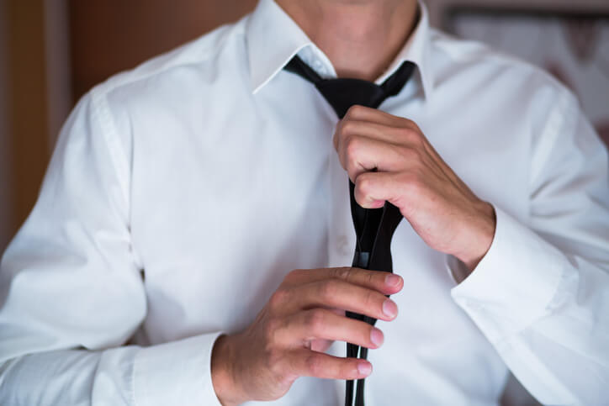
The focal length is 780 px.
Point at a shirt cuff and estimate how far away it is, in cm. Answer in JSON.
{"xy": [509, 281], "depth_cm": 63.3}
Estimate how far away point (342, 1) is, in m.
0.678
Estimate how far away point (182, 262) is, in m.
0.691
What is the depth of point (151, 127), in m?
0.697
